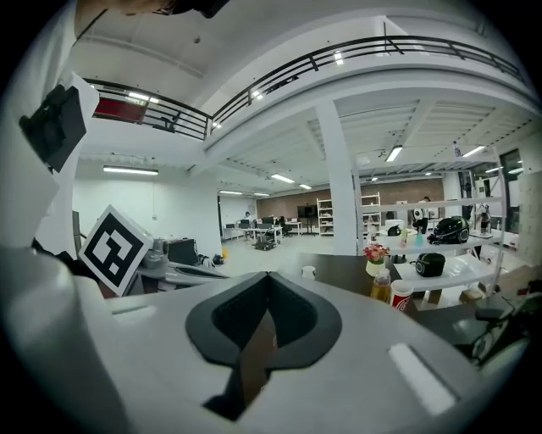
Question: Give me the direct distance from the spot at x=384, y=164 to the spot at x=176, y=142. Answer in metres. Tell me briefly.
Answer: 3.20 m

Question: Report the depth value at the spot at x=305, y=108. Answer in metres. Tell me briefly.
Answer: Around 1.18 m.

Question: Tell me the distance between the camera and the spot at x=176, y=142. Answer in metres. Answer in a sentence.
Answer: I'd say 1.94 m.

Question: Along the viewing direction, how far away is the spot at x=384, y=164? Answer in metres. Tell me briefly.
Answer: Depth: 0.93 m.

Question: the spot at x=218, y=159 vs the spot at x=256, y=161, which is further away
Answer in a sentence.
Answer: The more distant is the spot at x=256, y=161.

Question: From this vantage point, how far off is the spot at x=188, y=239? Answer in metres. Answer in a sentence.
Answer: I'd say 2.75 m.

